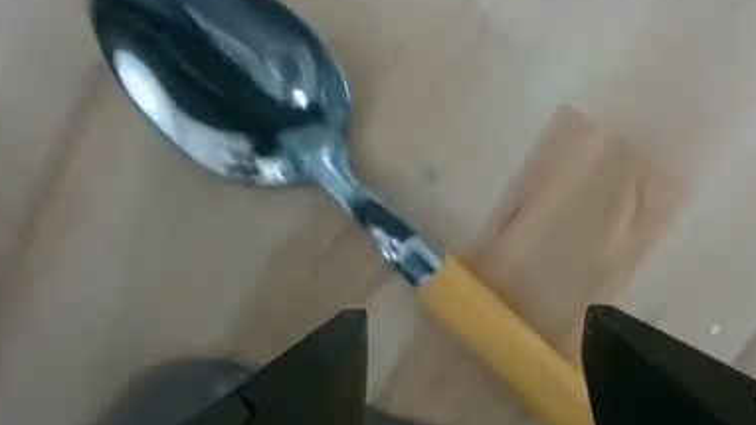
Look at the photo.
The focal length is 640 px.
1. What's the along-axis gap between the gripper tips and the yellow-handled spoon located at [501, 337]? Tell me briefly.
2.0 inches along the approach axis.
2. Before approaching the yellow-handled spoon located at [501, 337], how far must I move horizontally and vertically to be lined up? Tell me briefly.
Roughly 0.4 inches right and 1.2 inches down.
